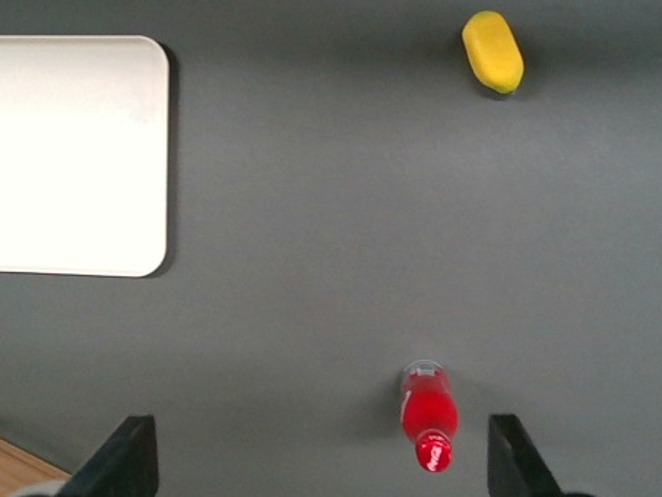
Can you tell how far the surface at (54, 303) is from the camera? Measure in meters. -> Approx. 0.663 meters
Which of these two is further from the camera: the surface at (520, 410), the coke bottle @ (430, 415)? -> The surface at (520, 410)
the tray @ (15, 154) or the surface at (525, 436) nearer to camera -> The surface at (525, 436)
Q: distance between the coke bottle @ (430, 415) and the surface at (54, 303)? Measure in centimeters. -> Approx. 44.9 centimeters
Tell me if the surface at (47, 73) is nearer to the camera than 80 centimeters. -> Yes
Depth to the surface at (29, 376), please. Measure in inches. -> Approx. 26.5 inches
